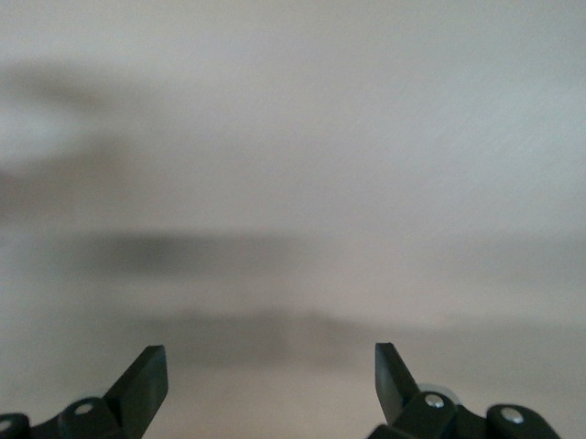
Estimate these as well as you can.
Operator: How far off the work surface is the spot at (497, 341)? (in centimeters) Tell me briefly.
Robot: Relative to the work surface, the height of the spot at (497, 341) is 0.0 centimetres.
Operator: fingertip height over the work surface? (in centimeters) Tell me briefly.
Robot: The fingertips are 8.6 centimetres off the work surface.
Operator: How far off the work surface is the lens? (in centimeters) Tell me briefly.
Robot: The camera is 24.1 centimetres above the work surface.
